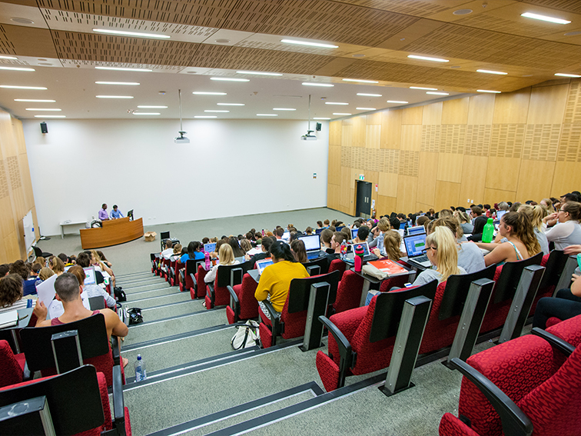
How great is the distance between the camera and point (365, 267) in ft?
10.5

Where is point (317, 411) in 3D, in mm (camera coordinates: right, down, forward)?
(187, 1350, 2253)

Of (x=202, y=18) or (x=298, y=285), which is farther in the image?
(x=202, y=18)

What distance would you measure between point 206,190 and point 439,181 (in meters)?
11.0

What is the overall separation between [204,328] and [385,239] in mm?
2762

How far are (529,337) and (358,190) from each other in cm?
1592

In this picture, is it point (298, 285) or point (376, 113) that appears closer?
point (298, 285)

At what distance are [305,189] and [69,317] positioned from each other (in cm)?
1727

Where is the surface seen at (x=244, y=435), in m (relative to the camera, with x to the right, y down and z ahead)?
(-0.30, 1.41, 2.08)

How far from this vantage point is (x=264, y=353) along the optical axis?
3269 millimetres

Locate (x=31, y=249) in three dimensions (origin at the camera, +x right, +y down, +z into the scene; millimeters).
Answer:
(-9631, 1173, 11614)

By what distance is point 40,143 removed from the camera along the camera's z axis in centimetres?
1349

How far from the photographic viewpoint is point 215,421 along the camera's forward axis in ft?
7.50

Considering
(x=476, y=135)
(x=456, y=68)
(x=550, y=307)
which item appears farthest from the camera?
(x=476, y=135)

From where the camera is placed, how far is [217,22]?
13.7ft

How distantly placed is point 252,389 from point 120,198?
14.8 metres

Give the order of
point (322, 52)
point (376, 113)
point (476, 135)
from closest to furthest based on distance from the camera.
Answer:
point (322, 52)
point (476, 135)
point (376, 113)

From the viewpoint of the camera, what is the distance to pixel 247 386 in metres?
2.84

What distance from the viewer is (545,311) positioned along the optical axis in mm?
2908

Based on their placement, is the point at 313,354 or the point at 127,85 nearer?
the point at 313,354

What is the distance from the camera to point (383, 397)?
241 cm

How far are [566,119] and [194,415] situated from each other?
36.5ft

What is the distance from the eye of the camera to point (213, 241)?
29.9 feet
